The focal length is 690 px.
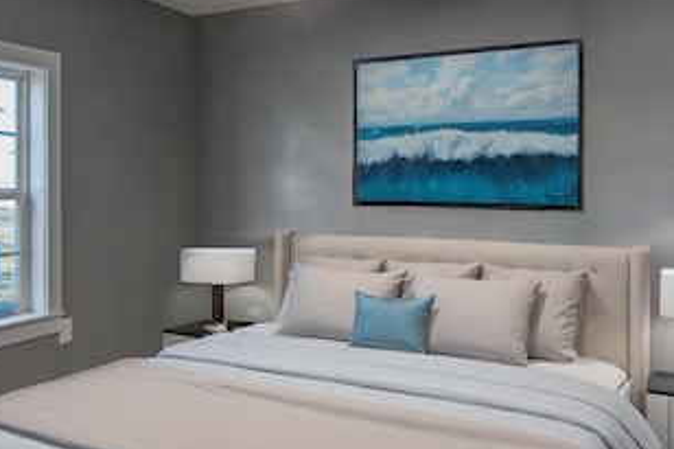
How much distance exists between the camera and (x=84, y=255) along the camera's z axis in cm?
409

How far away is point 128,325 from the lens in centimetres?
443

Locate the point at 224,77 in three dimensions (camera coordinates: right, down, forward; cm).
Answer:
(-81, -105, 485)

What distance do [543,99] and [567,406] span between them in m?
1.92

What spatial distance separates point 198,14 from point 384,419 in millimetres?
3537

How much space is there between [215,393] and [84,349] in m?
1.89

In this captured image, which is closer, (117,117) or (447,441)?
(447,441)

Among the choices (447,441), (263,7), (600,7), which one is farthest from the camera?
(263,7)

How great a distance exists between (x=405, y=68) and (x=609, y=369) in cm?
203

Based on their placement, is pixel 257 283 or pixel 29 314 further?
pixel 257 283

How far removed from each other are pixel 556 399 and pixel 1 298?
115 inches

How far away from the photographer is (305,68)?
4550 mm

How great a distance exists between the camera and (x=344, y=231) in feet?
14.7

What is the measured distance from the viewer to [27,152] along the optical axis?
3.81 meters

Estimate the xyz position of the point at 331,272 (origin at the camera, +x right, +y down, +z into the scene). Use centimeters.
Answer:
(-4, 25, 371)

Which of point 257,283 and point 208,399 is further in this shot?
point 257,283

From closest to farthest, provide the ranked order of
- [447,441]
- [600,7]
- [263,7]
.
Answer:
[447,441] < [600,7] < [263,7]

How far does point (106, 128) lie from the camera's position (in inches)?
165

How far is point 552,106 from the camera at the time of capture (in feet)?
12.6

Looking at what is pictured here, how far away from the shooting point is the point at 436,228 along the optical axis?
4.18 m

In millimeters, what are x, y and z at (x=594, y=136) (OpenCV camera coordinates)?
(1377, -478, 3784)

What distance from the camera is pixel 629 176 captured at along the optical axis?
3.72 metres

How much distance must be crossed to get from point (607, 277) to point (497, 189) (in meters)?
0.77
